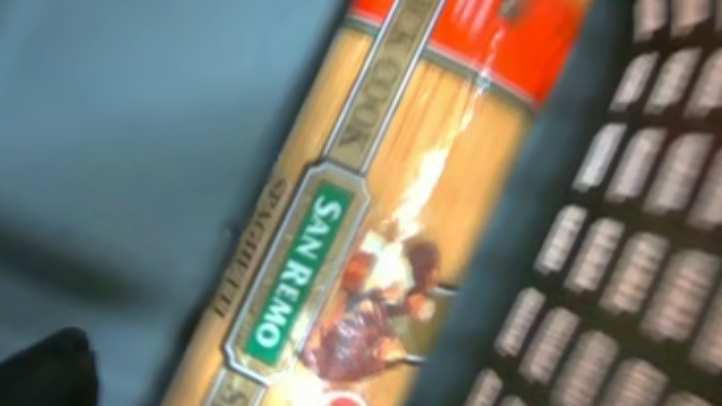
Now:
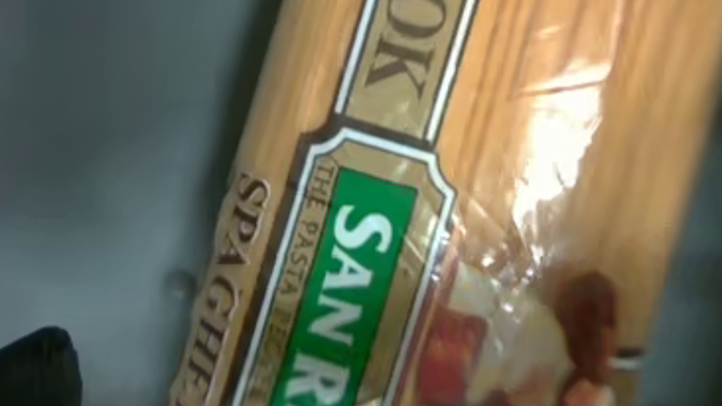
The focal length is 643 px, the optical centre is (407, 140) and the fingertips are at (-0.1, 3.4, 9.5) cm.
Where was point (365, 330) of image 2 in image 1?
[322, 253]
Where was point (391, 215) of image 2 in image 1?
[341, 203]
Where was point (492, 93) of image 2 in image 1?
[394, 156]
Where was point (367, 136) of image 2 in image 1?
[336, 167]
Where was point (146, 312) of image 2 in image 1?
[210, 241]
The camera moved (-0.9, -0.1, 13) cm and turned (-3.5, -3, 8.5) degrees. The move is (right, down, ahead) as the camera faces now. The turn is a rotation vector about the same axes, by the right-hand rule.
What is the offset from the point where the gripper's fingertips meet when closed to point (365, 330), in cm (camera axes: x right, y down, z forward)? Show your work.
Same point in image 1: (322, 253)
Lens distortion: small
Corrected for the turn = (322, 253) rotated by (3.5, 3, -8.5) degrees = (371, 221)
Parallax in y = 221 - 330 = -109 px
Pixels from centre = 221 - 140 = 81 px
Depth = (focal length * move down - pixels from centre * move ahead) / parallax = (643 * (-0.1) - 81 * 13) / (-109) = (-64.3 - 1053) / (-109) = -1117.3 / (-109) = 10.3 cm
Right of the camera = (x - centre x) * depth / focal length = (365 - 407) * 10.3 / 643 = -0.7 cm
Down from the camera = (y - centre y) * depth / focal length = (330 - 140) * 10.3 / 643 = 3.0 cm
Offset = (right, down, depth) - fingertips = (-0.7, 3.0, 10.3) - (-0.1, 3.4, 9.5) = (-0.6, -0.4, 0.8) cm
Would closing now pinch that exact spot? maybe
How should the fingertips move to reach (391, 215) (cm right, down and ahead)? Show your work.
Same point in image 1: (341, 203)
Lens distortion: small
Corrected for the turn = (341, 203) rotated by (3.5, 3, -8.5) degrees = (382, 170)
Parallax in y = 170 - 215 = -45 px
Pixels from centre = 170 - 140 = 30 px
Depth = (focal length * move down - pixels from centre * move ahead) / parallax = (643 * (-0.1) - 30 * 13) / (-45) = (-64.3 - 390) / (-45) = -454.3 / (-45) = 10.1 cm
Right of the camera = (x - centre x) * depth / focal length = (391 - 407) * 10.1 / 643 = -0.3 cm
Down from the camera = (y - centre y) * depth / focal length = (215 - 140) * 10.1 / 643 = 1.2 cm
Offset = (right, down, depth) - fingertips = (-0.3, 1.2, 10.1) - (-0.1, 3.4, 9.5) = (-0.2, -2.2, 0.6) cm
Would closing now pinch that exact spot? maybe
